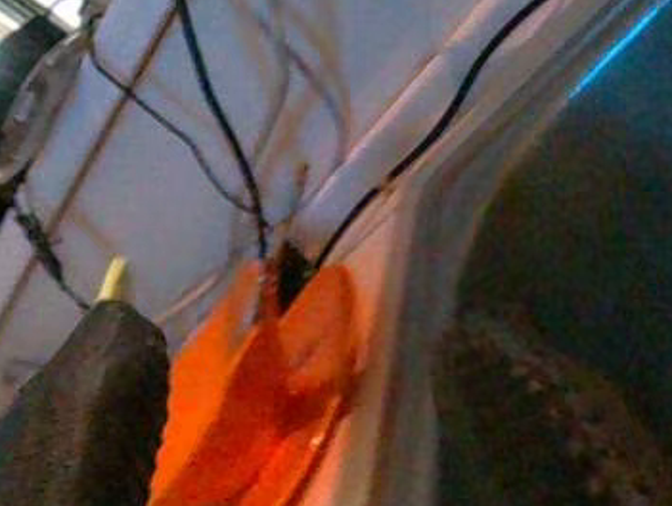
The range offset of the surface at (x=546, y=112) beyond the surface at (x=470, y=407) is 34.0 cm.
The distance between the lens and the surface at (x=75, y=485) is 6.3 cm.
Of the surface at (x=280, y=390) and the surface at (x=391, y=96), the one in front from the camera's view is the surface at (x=280, y=390).
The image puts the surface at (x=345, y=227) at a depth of 58.8 cm.
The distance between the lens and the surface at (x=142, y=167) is 61.2 cm.
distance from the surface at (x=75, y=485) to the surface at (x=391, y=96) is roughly 50.9 cm
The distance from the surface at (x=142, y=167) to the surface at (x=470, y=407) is 55.8 cm.
